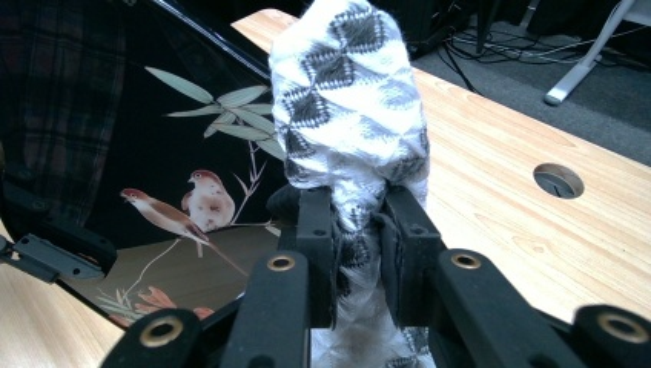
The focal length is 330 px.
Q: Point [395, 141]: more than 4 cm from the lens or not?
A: yep
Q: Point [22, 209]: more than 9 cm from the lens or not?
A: yep
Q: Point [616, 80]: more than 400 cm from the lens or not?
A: nope
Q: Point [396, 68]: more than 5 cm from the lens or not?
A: yep
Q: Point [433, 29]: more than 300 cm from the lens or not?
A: nope
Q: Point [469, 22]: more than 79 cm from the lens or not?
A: yep
